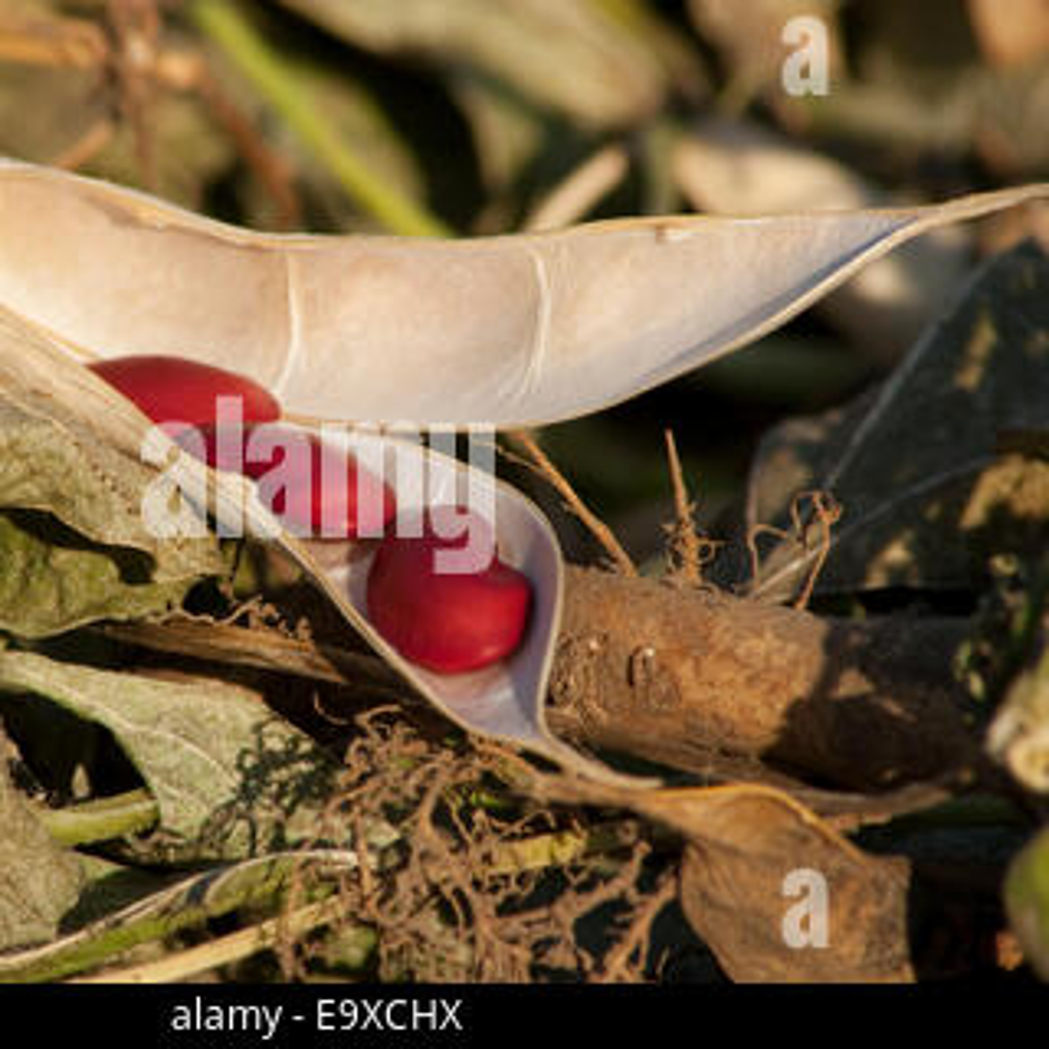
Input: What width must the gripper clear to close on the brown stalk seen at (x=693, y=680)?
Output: 1.1 centimeters
